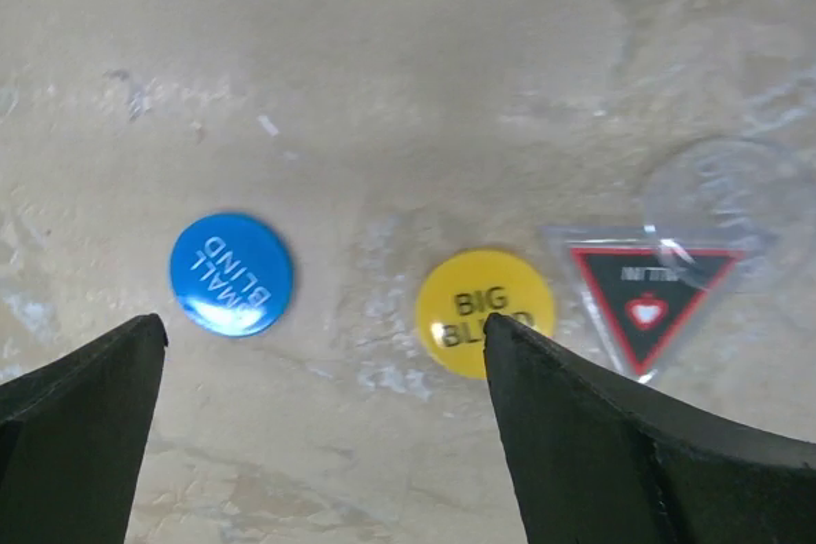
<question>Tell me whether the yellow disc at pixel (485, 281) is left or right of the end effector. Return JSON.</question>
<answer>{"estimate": "right"}</answer>
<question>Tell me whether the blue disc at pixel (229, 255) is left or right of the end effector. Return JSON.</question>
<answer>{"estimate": "left"}</answer>
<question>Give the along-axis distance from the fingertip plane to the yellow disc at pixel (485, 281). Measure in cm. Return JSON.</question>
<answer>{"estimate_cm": 5.8}</answer>
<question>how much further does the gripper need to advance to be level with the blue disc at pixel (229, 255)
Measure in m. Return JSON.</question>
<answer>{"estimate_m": 0.076}</answer>
